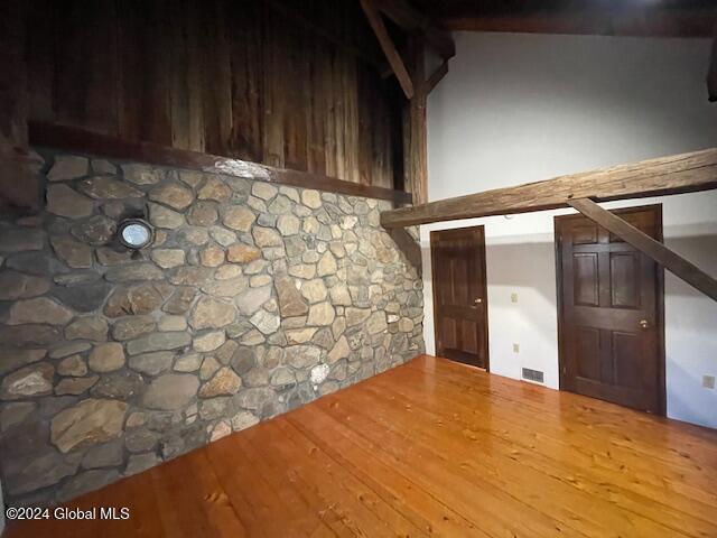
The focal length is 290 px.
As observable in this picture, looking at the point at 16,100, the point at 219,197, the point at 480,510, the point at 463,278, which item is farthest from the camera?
the point at 463,278

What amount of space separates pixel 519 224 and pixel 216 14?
330cm

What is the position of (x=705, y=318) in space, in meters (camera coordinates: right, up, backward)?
(2.62, -0.38, -2.17)

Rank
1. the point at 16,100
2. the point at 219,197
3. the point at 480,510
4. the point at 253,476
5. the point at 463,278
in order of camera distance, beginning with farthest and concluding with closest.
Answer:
the point at 463,278, the point at 219,197, the point at 253,476, the point at 480,510, the point at 16,100

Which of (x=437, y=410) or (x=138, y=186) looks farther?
(x=437, y=410)

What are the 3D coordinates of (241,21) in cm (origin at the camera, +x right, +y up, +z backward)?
(-98, 206, -240)

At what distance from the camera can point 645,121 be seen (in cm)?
231

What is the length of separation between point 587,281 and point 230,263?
3148 mm

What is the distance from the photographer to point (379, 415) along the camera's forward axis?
2484 mm

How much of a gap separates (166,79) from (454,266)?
325 centimetres

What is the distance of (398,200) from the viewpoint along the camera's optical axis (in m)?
3.55

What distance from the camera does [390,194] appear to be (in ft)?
11.3

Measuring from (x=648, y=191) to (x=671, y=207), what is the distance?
87 cm

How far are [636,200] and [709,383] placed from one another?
1.50 m

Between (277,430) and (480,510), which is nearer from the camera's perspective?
(480,510)

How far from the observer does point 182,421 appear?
2.05 m

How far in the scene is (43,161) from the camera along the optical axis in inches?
63.9

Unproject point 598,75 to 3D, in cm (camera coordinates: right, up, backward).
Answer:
(208, 168, -249)

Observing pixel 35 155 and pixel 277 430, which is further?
pixel 277 430

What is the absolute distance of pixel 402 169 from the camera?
12.0 feet

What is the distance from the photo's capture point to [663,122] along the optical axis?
2.24 metres

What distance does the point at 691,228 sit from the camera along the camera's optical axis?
2.18 m

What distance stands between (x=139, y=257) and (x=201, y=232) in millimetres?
410
